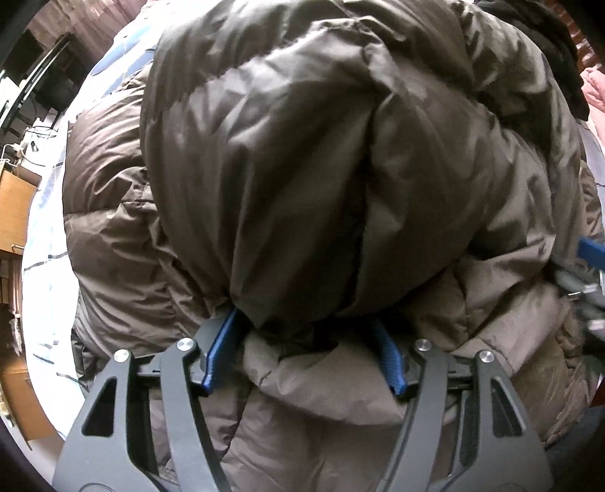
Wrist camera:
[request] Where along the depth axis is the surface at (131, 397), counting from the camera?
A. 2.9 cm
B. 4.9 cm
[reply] B
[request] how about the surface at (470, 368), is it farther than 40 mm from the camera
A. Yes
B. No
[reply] A
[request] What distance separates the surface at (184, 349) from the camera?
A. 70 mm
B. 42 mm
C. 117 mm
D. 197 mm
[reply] A
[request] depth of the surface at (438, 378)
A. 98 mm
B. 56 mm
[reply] B
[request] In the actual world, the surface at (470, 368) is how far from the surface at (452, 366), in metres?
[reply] 0.009 m
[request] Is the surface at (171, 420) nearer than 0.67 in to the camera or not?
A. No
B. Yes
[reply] A
